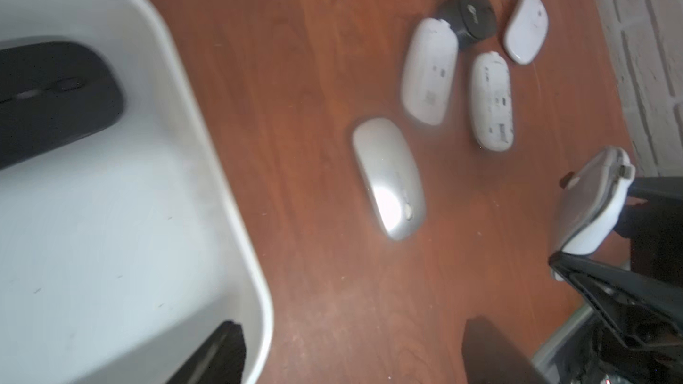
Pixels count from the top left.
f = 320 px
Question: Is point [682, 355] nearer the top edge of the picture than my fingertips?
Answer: No.

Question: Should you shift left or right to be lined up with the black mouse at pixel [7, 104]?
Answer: Left, judging by the image.

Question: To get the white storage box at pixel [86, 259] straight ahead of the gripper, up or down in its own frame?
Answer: In the gripper's own frame, the vertical direction toward the white storage box at pixel [86, 259] is down.

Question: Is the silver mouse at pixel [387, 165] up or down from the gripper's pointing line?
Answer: For pointing at the silver mouse at pixel [387, 165], the required vertical shift in the gripper's own frame is down.

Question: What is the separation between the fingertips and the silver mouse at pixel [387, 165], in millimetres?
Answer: The silver mouse at pixel [387, 165] is 205 mm away.

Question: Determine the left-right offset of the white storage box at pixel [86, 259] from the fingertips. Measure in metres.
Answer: 0.167 m to the left, approximately.

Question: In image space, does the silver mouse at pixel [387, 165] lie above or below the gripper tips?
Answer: The silver mouse at pixel [387, 165] appears above the gripper tips in the photo.

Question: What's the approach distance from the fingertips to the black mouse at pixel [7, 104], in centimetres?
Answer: 10.2 cm forward.

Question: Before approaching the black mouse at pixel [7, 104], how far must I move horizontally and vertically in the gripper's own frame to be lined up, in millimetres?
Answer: Aligning the claw with the black mouse at pixel [7, 104] in the gripper's own frame takes 190 mm to the left and 31 mm up.

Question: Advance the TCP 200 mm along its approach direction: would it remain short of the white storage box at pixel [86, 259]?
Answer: No.

